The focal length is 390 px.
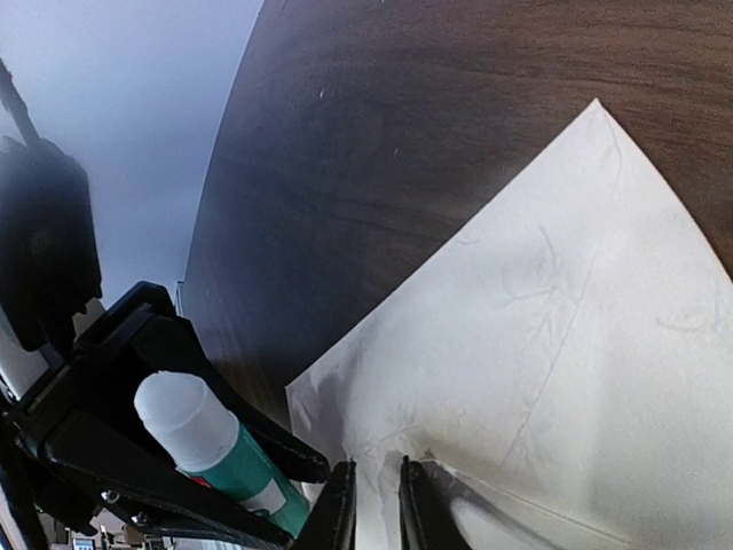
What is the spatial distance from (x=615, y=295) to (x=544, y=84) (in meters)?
0.05

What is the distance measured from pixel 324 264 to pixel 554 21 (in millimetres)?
117

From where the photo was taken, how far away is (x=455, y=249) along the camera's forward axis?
3.77 inches

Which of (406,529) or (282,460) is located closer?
(406,529)

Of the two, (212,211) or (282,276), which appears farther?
(212,211)

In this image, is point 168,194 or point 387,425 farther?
point 168,194

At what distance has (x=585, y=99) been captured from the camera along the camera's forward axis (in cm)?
6.8

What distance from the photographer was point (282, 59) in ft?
0.89

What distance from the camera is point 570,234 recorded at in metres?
0.07

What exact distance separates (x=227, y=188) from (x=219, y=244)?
0.184 feet

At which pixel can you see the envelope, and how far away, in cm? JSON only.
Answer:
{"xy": [550, 345], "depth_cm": 7.0}

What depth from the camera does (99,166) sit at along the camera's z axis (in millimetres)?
450

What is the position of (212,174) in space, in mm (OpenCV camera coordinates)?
(-199, -122, 448)

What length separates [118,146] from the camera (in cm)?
45.4

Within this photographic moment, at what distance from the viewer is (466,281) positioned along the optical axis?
9.1 centimetres

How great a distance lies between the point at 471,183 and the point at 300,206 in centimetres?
10.7

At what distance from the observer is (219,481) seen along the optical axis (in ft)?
0.29

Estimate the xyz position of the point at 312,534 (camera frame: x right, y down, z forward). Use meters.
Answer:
(-0.011, 0.048, 0.060)
